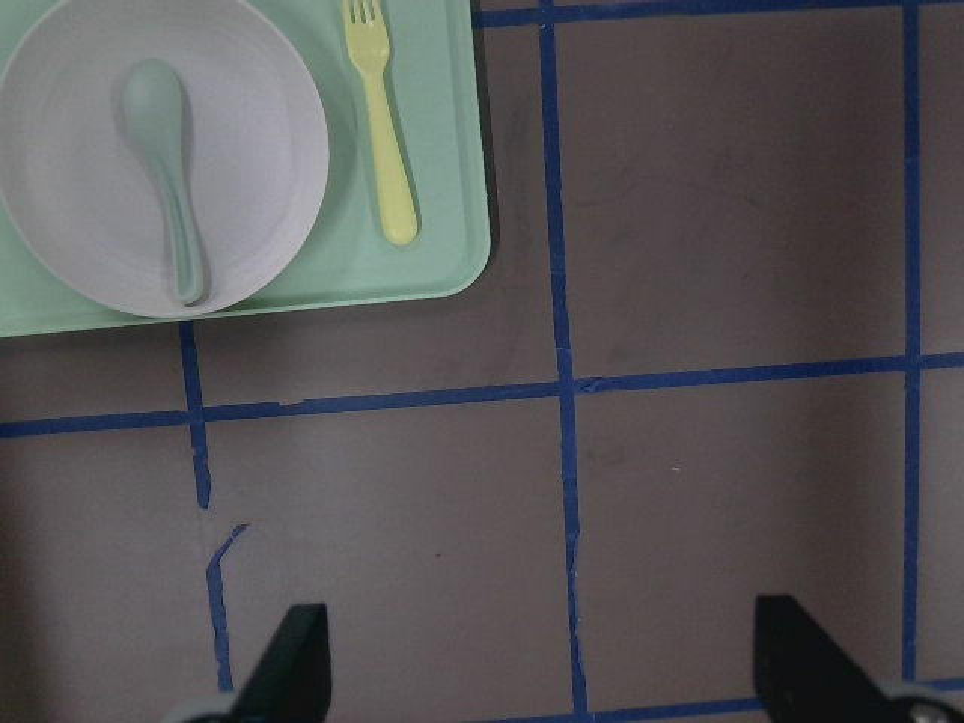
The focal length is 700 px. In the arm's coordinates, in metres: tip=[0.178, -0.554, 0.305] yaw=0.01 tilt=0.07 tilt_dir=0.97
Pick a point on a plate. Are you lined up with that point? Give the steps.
Plate: at (256, 136)
Spot straight below the gripper: (488, 429)
Gap right in the picture ≈ -0.141 m
Gap up in the picture ≈ 0.190 m
Picture right, in the arm's axes = (cos(yaw), sin(yaw)) = (cos(0.01), sin(0.01)) = (1.000, 0.010)
Picture up, in the arm's axes = (-sin(yaw), cos(yaw)) = (-0.010, 1.000)
Move = gap right × picture right + gap up × picture up = -0.141 × (1.000, 0.010) + 0.190 × (-0.010, 1.000) = (-0.143, 0.189) m
Target = tip + move = (0.178, -0.554) + (-0.143, 0.189) = (0.035, -0.365) m
Length of the move = √((-0.143)² + 0.189²) = 0.237 m
Lined up (within 0.02 m)? 0.237 ≥ 0.02, so no
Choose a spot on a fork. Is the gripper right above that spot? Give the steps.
Fork: at (383, 136)
Spot straight below the gripper: (488, 429)
Gap right in the picture ≈ -0.062 m
Gap up in the picture ≈ 0.189 m
Picture right, in the arm's axes = (cos(yaw), sin(yaw)) = (cos(0.01), sin(0.01)) = (1.000, 0.010)
Picture up, in the arm's axes = (-sin(yaw), cos(yaw)) = (-0.010, 1.000)
Move = gap right × picture right + gap up × picture up = -0.062 × (1.000, 0.010) + 0.189 × (-0.010, 1.000) = (-0.064, 0.188) m
Target = tip + move = (0.178, -0.554) + (-0.064, 0.188) = (0.114, -0.366) m
Length of the move = √((-0.064)² + 0.188²) = 0.199 m
Lined up (within 0.02 m)? 0.199 ≥ 0.02, so no
